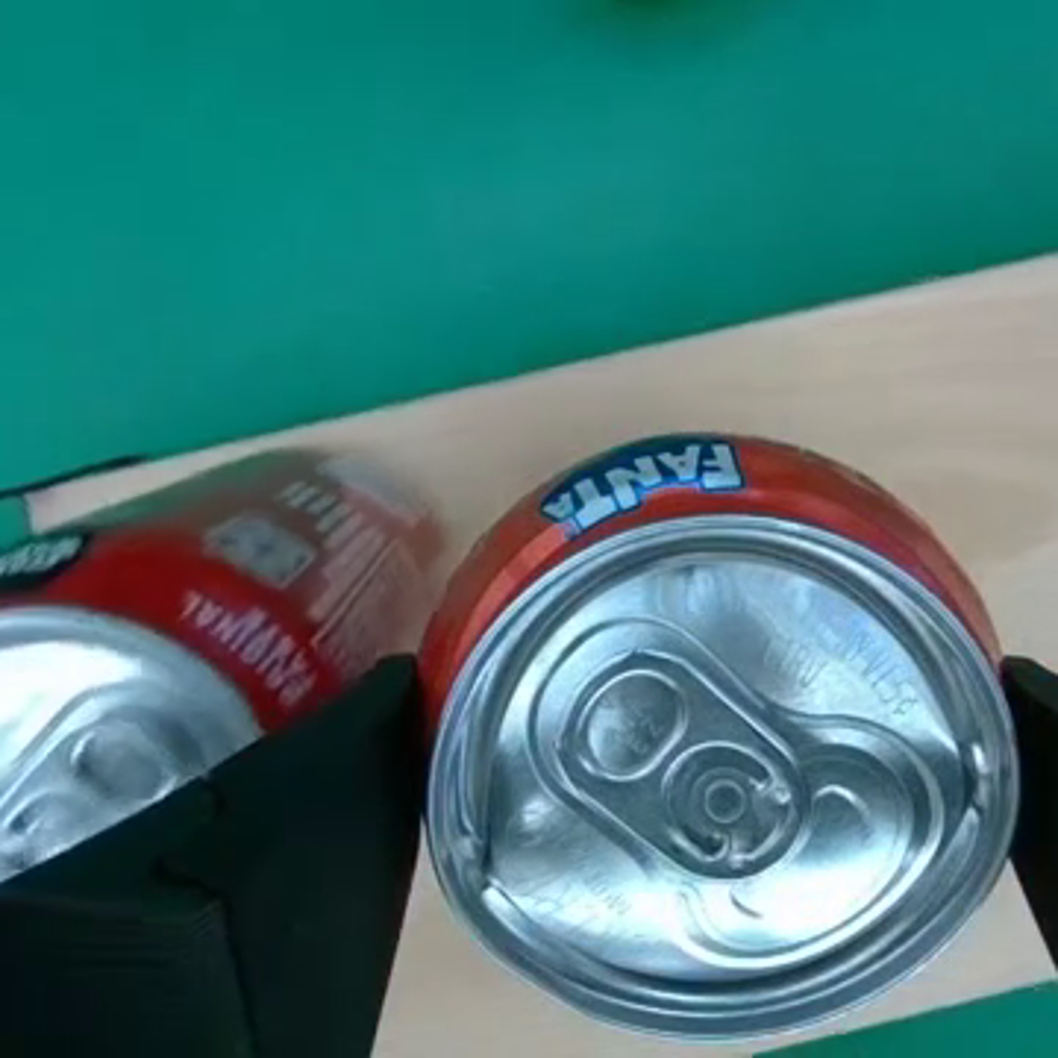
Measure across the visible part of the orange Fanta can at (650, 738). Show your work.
True span ≈ 5.0 cm
Edge pixels: (432, 746), (1008, 725)
Apparent span = √((1008 − 432)² + (746 − 725)²) = 576 px
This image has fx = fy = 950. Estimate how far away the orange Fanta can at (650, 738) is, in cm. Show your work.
Distance = focal length × true span / apparent span = 950 × 5.0 / 576 = 8.2 cm
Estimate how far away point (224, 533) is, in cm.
12.8
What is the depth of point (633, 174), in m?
0.251
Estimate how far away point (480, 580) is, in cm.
8.7
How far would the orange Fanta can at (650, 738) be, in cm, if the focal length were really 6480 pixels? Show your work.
Distance = focal length × true span / apparent span = 6480 × 5.0 / 576 = 56.2 cm
